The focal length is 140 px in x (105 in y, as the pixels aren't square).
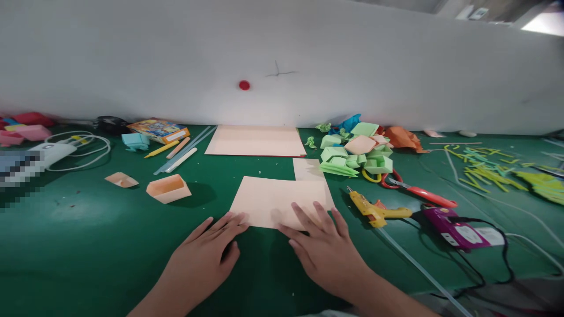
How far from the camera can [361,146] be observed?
0.413 metres

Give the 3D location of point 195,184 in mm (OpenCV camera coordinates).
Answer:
(-204, 79, 349)

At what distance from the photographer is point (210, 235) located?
24.0cm

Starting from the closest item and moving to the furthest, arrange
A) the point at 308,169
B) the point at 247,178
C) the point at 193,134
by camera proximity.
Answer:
the point at 247,178, the point at 308,169, the point at 193,134

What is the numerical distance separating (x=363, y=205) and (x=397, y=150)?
1.354 ft

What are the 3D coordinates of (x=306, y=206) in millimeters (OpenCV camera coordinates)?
(65, 137, 314)

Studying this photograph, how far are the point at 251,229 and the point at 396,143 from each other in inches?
25.33

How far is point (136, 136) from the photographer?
39.6 centimetres

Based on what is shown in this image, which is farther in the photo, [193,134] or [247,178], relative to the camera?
[193,134]

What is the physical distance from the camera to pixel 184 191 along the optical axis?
11.90 inches

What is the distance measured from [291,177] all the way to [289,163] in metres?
0.066

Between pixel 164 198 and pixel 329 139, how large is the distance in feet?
1.610

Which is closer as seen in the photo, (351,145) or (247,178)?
(247,178)

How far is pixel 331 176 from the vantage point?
0.411 m

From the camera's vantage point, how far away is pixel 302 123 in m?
0.587

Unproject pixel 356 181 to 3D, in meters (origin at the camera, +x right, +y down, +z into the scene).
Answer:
(0.229, 0.082, 0.408)

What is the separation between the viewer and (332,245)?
8.95 inches

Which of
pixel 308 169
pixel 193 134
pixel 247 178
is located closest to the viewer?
pixel 247 178

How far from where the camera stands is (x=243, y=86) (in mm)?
392

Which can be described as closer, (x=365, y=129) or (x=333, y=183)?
(x=333, y=183)

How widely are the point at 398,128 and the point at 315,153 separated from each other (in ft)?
1.376

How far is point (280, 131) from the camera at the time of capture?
1.832 feet

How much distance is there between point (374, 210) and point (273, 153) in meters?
0.326
